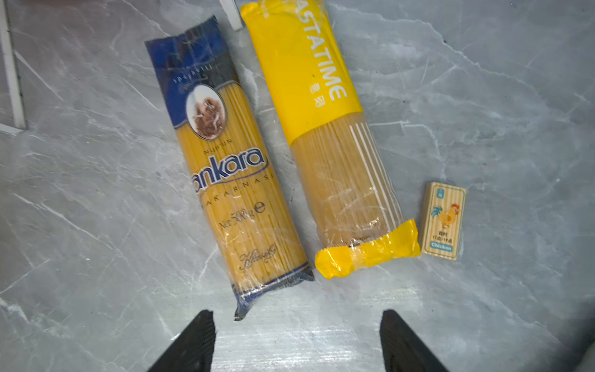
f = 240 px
What's the depth of the blue-yellow portrait pack at column 234, row 172 in this frame, in millimetres? Roughly is fine. Digits only. 220
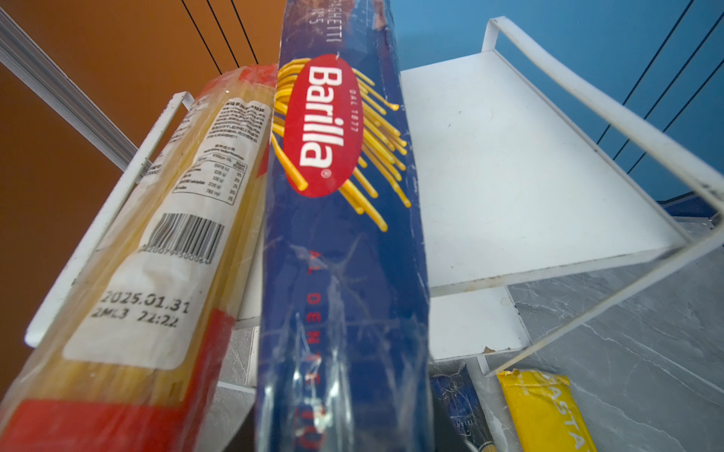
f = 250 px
What's the depth of the white two-tier shelf at column 508, row 176 in this frame, in millimetres? Roughly is fine. Digits only. 146
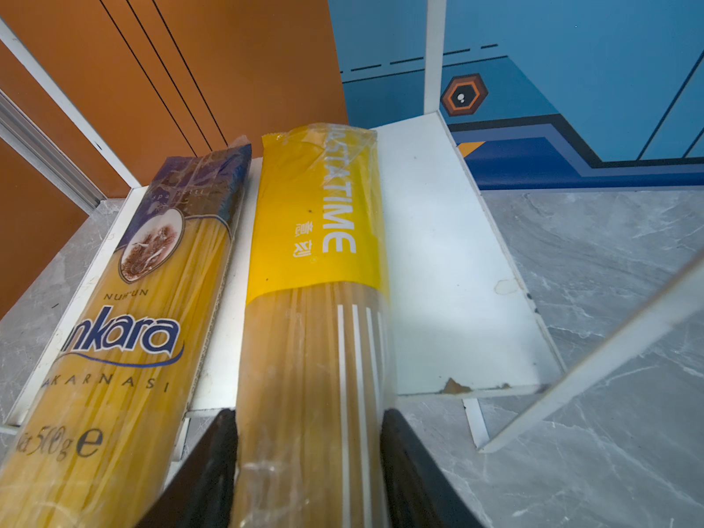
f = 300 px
What's the depth of the bright yellow pack at column 313, row 274 in this frame, in millimetres? Roughly is fine. Digits only. 128
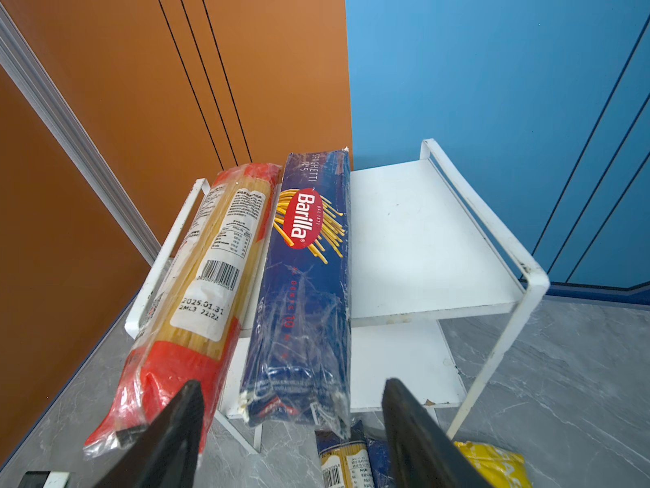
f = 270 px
What's the depth of the shelf at column 414, row 236 in this frame, in millimetres? Roughly is fine. Digits only. 259
